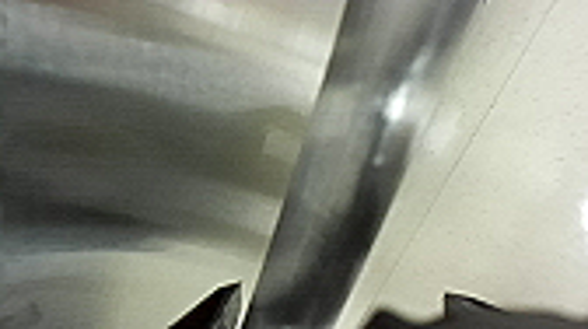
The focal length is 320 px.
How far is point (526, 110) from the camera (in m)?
0.70
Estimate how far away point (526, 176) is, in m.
0.71
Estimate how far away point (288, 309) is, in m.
0.13
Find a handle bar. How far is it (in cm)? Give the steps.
Position in the image: (351, 176)
Edge pixels: (307, 140), (397, 178)
Apparent span = sqrt((397 - 307)**2 + (178 - 140)**2) = 98 px
Real span ~ 3.7 cm
Distance from the camera = focal length * real span / apparent span = 320 * 3.7 / 98 = 12.1 cm
